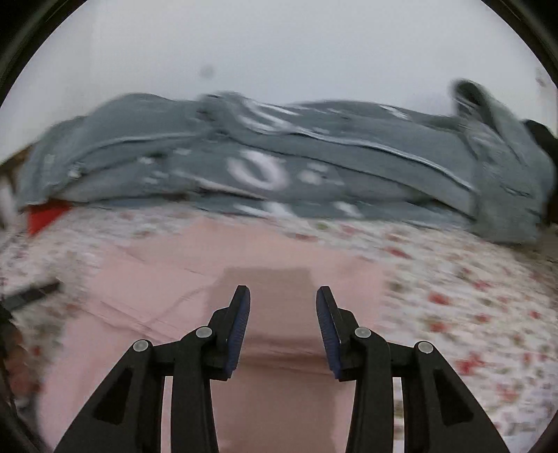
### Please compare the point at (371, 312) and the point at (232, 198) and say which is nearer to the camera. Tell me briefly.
The point at (371, 312), it seems.

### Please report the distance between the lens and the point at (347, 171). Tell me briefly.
Roughly 34.3 cm.

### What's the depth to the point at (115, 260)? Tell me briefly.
Somewhere near 28.5 cm.

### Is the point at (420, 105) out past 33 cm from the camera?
yes

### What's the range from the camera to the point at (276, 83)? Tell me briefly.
I'd estimate 54.4 cm.

